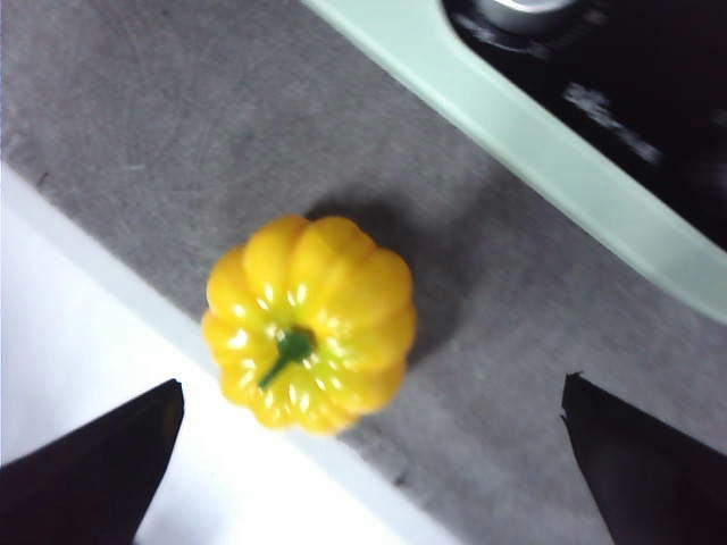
gripper advance to level with the pumpkin at (308, 321) = 5 centimeters
the pumpkin at (308, 321) left/right of gripper = Left
